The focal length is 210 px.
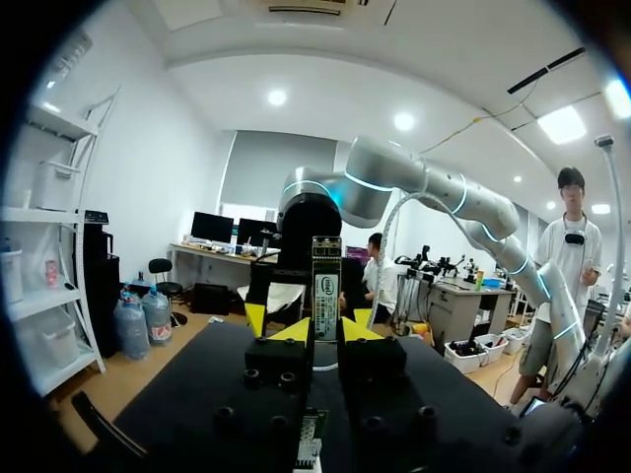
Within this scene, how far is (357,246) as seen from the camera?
3.051 metres

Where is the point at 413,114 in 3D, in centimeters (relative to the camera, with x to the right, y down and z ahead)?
(97.0, -138.7, 182.2)

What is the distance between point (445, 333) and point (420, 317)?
1.542 ft

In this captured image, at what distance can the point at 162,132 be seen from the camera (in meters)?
1.454

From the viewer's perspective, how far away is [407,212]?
3.067 m

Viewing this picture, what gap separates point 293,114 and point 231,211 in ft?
5.651

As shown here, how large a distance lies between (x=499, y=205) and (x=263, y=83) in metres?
2.229

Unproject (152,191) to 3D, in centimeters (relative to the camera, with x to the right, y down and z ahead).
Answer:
(-183.1, -52.3, 158.3)

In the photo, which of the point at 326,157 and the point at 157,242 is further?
the point at 326,157

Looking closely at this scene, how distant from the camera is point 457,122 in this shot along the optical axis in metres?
1.668

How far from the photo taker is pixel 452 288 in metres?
1.695

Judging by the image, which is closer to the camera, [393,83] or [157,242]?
[393,83]

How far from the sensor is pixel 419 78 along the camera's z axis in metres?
1.275

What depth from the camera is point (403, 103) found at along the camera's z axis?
5.507 feet

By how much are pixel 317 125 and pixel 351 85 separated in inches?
40.04

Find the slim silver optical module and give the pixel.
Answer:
(325, 281)

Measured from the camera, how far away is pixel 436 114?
66.23 inches

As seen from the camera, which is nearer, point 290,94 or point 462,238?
point 290,94
